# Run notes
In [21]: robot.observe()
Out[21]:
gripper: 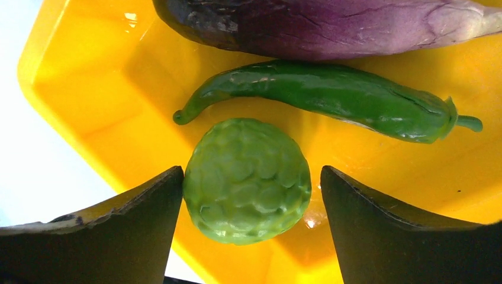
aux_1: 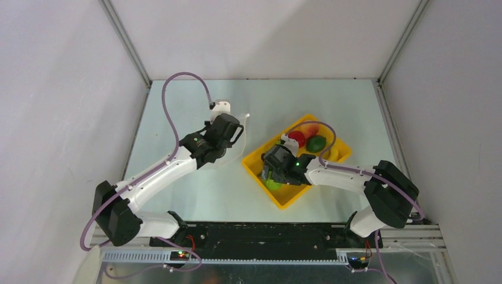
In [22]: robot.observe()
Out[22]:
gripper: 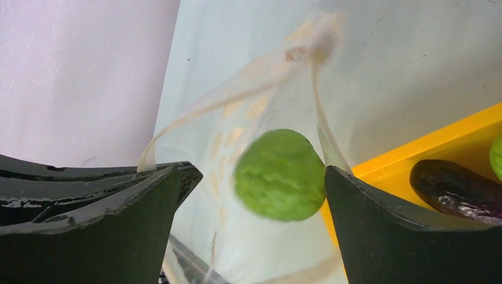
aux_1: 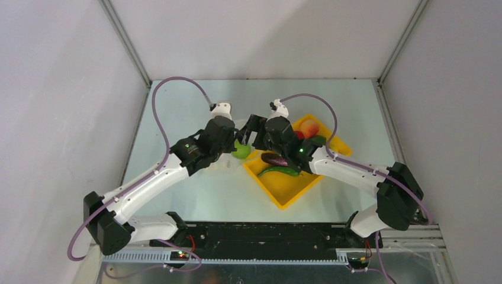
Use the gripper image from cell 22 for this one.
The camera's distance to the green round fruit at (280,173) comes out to 15 centimeters.
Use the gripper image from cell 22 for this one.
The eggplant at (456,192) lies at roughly 21 centimeters from the camera.
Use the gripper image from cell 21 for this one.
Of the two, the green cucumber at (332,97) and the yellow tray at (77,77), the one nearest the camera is the green cucumber.
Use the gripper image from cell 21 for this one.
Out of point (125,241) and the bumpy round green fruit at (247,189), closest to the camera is point (125,241).
